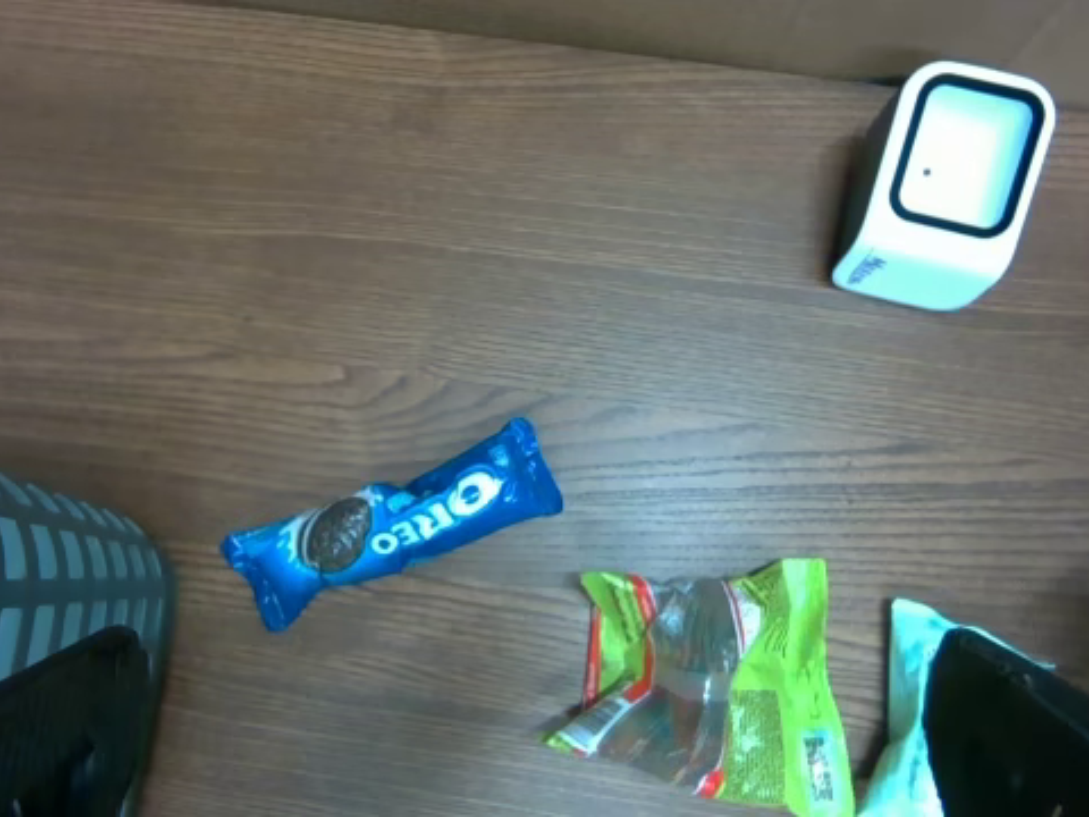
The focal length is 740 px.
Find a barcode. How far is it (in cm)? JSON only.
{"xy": [586, 729], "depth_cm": 39.5}
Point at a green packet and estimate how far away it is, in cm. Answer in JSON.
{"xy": [708, 711], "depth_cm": 38.0}
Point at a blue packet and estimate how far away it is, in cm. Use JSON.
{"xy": [350, 543], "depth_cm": 42.1}
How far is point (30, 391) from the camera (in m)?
0.47
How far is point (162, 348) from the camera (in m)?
0.48
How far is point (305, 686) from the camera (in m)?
0.44
